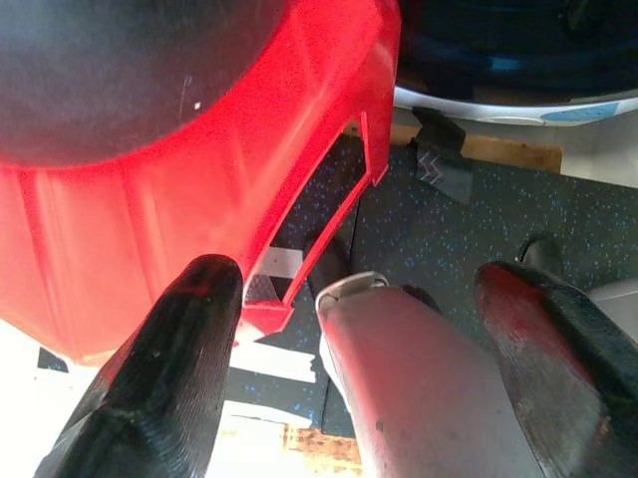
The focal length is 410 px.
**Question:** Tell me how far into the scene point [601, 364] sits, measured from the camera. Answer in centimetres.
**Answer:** 6.0

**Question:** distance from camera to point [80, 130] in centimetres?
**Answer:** 14.6

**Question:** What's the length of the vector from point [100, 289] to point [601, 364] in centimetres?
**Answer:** 21.3

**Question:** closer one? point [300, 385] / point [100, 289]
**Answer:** point [100, 289]

